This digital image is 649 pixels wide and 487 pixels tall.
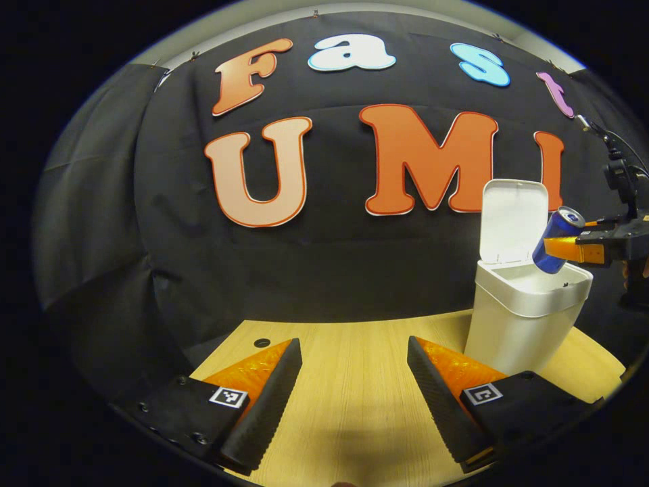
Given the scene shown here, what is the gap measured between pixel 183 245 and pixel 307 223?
39.0 centimetres

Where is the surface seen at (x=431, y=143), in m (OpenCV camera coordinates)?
(0.234, -0.261, 0.398)

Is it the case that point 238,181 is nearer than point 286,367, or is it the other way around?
point 286,367

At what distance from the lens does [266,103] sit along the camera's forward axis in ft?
1.37

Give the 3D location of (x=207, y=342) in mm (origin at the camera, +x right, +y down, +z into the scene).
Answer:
(-447, 403, 637)

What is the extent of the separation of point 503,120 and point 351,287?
69.7 centimetres

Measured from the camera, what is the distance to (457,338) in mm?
466

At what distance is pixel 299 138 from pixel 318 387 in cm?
64.5

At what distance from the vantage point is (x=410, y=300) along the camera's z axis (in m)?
0.58

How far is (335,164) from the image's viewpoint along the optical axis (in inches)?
17.85

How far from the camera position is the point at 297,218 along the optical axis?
0.52 m

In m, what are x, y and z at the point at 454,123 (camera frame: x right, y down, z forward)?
(0.292, -0.328, 0.367)

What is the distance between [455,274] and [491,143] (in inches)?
16.56

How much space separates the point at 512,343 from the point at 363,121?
22.45 inches

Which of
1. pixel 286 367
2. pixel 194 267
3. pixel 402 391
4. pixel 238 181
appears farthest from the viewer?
pixel 194 267

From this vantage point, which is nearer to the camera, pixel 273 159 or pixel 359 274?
pixel 273 159

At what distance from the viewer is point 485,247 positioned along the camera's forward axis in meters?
0.35

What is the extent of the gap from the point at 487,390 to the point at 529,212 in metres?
0.47

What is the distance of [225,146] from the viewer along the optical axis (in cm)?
46.6

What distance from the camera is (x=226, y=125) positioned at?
1.465 feet

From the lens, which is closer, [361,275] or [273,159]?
[273,159]

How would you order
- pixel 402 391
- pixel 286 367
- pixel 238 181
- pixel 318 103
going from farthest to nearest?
pixel 238 181, pixel 318 103, pixel 402 391, pixel 286 367

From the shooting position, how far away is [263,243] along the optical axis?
1.845 ft
